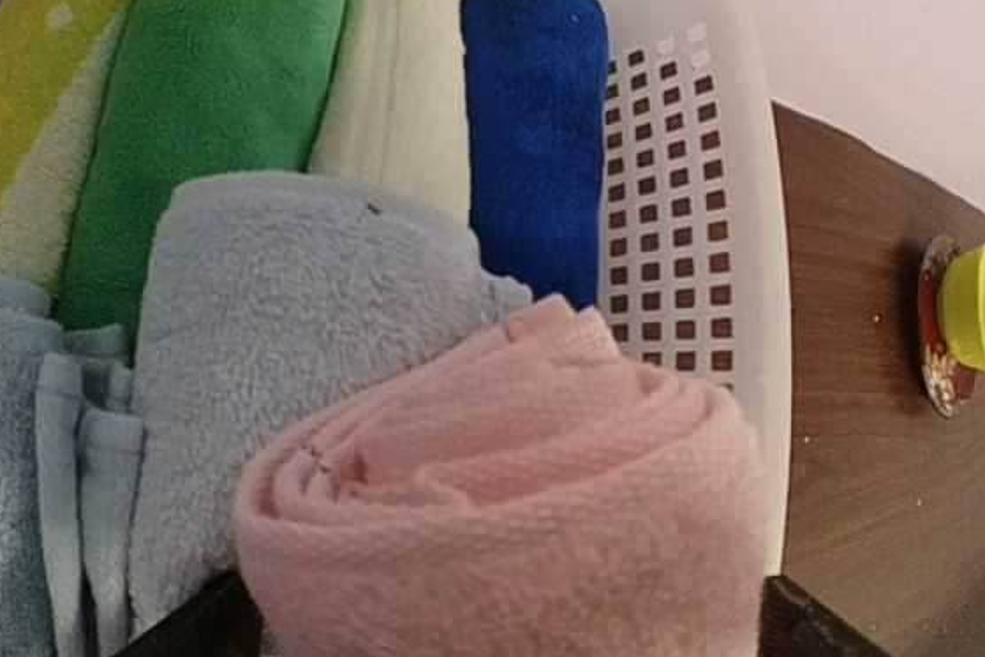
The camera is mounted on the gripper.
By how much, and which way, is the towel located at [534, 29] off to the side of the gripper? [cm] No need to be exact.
right: 1
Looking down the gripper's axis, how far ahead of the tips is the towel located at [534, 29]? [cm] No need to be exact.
14
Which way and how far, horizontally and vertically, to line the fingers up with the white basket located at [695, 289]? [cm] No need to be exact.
right: 6, up: 2
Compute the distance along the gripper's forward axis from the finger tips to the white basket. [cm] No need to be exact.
11
